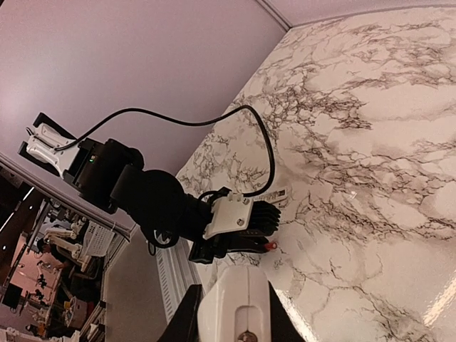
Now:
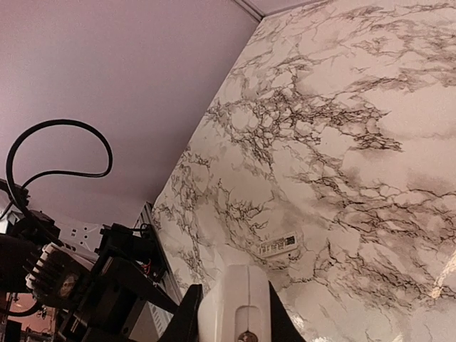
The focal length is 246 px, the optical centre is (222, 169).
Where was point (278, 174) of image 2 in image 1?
[280, 147]
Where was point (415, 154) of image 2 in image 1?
[381, 131]
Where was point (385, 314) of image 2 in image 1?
[345, 245]
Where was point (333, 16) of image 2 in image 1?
[343, 31]
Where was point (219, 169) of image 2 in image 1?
[235, 145]
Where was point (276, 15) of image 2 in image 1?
[301, 27]
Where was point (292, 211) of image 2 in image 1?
[286, 173]
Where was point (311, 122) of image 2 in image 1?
[311, 110]
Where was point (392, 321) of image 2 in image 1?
[351, 251]
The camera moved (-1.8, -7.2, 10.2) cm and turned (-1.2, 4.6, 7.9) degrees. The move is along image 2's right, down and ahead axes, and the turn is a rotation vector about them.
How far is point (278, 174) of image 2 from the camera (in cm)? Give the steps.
Match in image 1: (280, 147)
Lens distortion: small
With the camera's turn undone = (280, 147) rotated by (1.2, -4.6, -7.9) degrees = (256, 136)
Parallax in y = 136 - 174 = -38 px
Pixels from centre = 136 - 169 = -33 px
Depth = (focal length * move down - pixels from centre * move ahead) / parallax = (246 * (-7.2) - (-33) * 10.2) / (-38) = (-1771.2 - (-336.6)) / (-38) = -1434.6 / (-38) = 37.8 cm
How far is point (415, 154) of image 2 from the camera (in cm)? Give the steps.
Match in image 1: (381, 131)
Lens distortion: too large to triangulate
Estimated depth: about 20.7 cm
